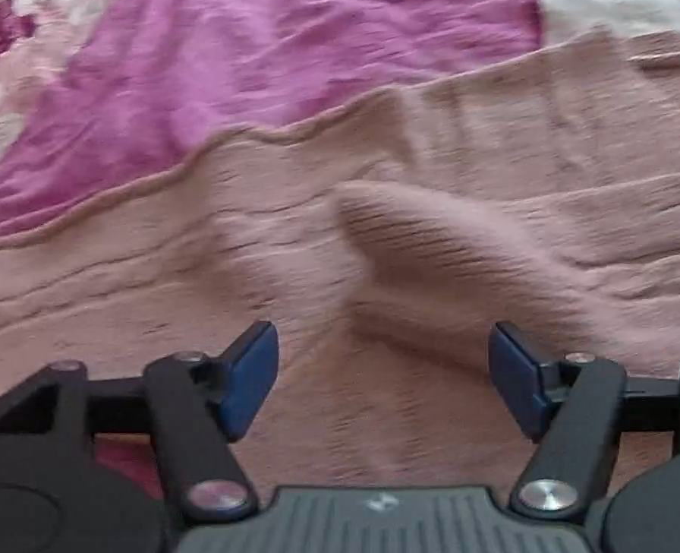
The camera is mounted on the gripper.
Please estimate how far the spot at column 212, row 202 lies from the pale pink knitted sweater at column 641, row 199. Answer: approx. 18.8cm
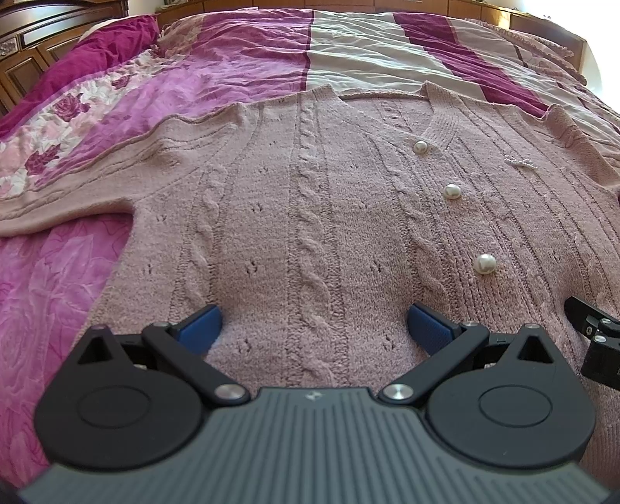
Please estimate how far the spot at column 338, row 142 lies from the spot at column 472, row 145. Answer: approx. 13.9cm
